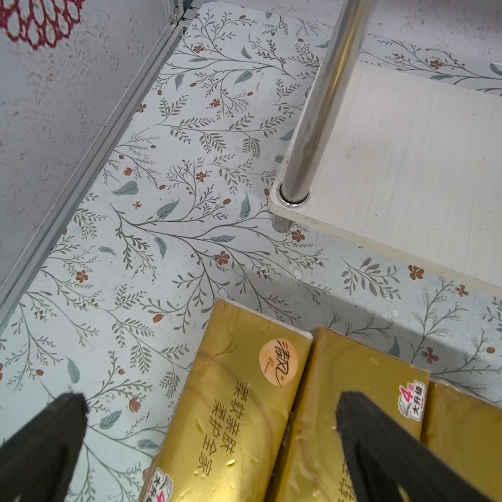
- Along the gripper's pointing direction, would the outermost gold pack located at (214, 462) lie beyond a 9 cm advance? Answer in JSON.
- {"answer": false}
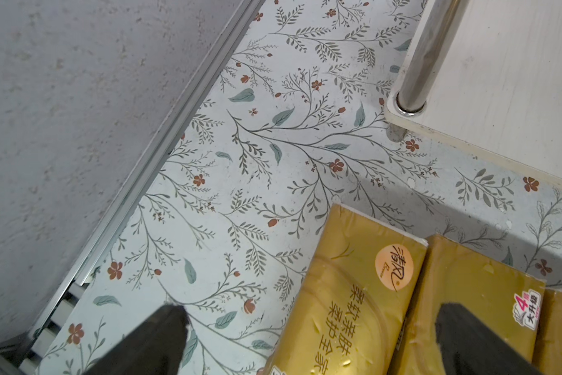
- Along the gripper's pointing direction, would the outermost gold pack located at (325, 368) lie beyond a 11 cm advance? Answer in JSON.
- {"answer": false}
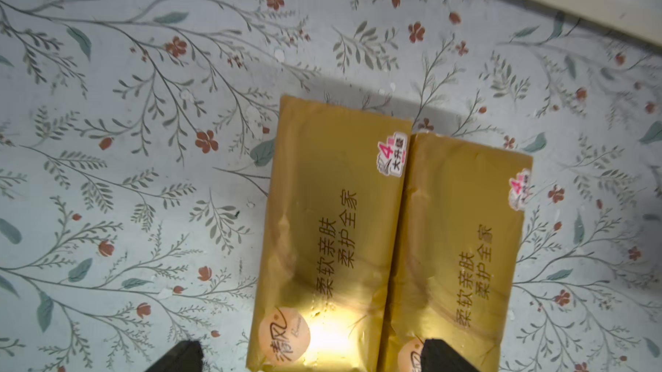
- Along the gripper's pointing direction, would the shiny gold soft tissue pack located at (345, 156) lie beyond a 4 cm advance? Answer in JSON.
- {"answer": true}
